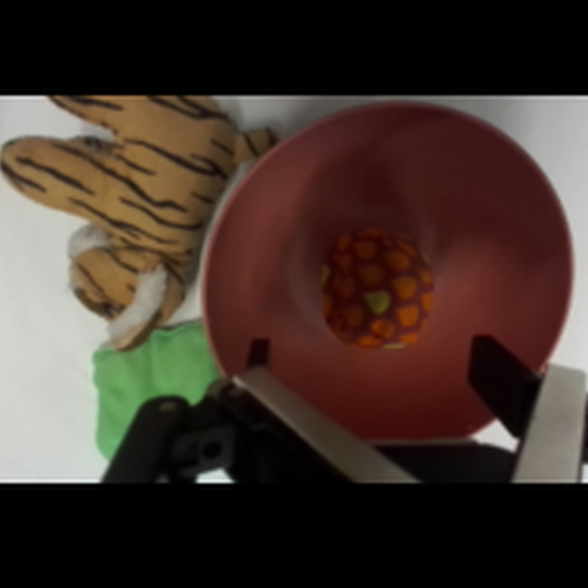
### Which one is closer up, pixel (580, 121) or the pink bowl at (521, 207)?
the pink bowl at (521, 207)

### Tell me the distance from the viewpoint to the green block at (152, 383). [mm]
approximately 220 millimeters

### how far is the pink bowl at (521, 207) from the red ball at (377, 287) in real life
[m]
approximately 0.082 meters

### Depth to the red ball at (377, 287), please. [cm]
approximately 21.7 centimeters

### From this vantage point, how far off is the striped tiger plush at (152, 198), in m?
approximately 0.161 meters

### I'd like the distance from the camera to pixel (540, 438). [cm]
approximately 7.9 centimeters

